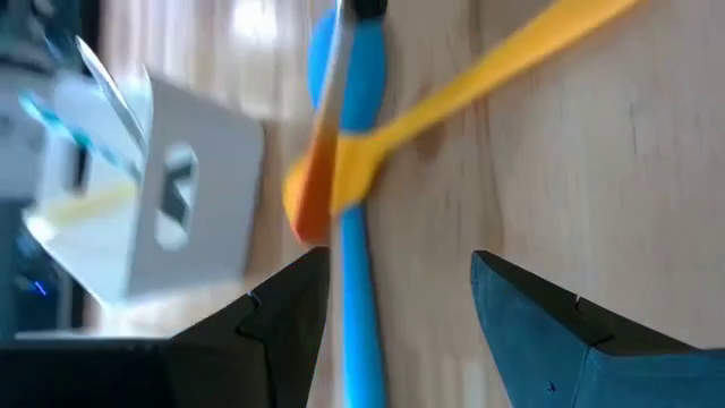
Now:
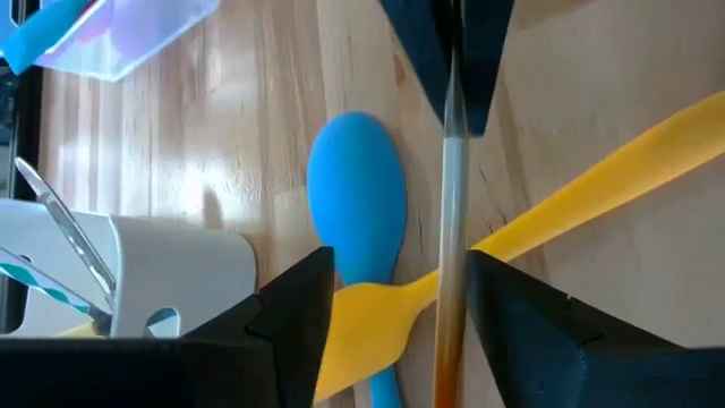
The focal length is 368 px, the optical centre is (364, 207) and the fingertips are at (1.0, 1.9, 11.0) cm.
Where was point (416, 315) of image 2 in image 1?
[382, 156]
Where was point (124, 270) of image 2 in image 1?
[152, 120]
